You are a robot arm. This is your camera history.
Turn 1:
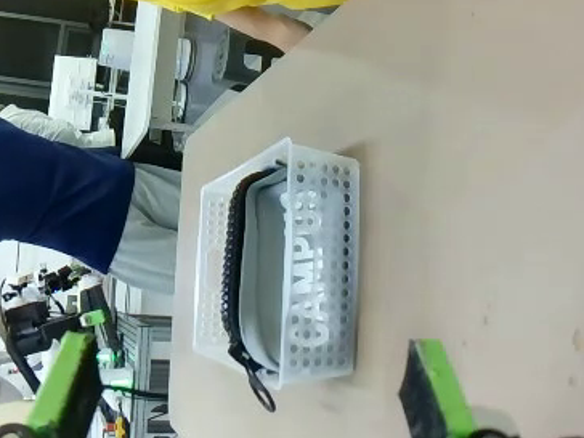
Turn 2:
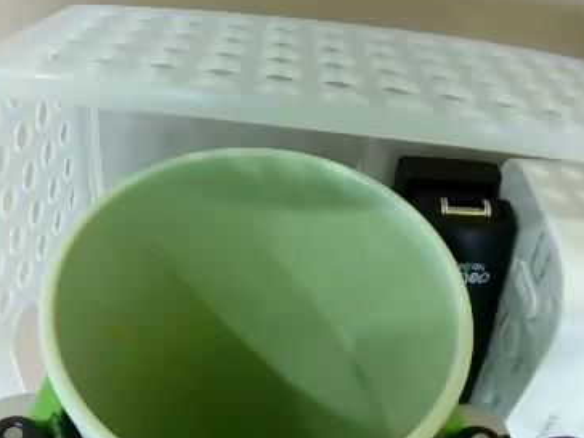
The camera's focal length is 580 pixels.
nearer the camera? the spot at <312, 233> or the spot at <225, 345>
the spot at <312, 233>
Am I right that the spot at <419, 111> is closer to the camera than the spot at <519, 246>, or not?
yes
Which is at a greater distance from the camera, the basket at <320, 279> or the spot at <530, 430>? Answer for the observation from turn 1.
the basket at <320, 279>
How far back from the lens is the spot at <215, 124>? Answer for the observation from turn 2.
174 millimetres
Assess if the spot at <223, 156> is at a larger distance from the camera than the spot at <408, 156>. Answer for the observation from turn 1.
yes
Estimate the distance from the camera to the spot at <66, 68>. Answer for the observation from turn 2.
90 millimetres
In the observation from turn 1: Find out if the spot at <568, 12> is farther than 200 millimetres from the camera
yes
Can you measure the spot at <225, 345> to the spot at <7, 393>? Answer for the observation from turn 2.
67 millimetres
